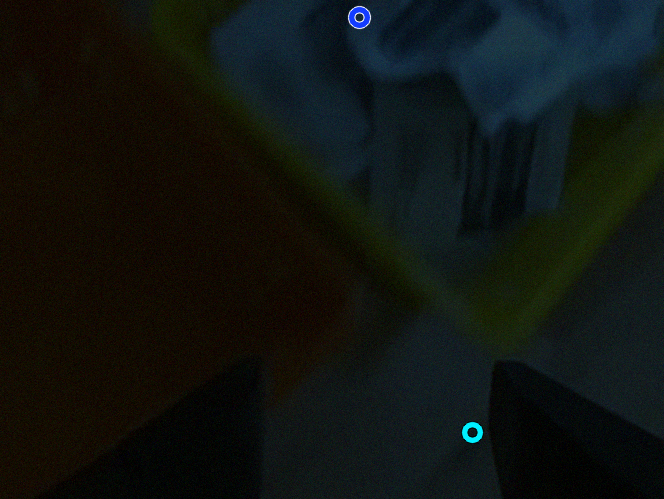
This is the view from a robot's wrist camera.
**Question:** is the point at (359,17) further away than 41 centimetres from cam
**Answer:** nope

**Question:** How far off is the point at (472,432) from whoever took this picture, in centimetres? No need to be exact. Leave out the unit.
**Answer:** 22

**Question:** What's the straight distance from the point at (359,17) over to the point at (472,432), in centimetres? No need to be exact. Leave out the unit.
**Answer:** 12

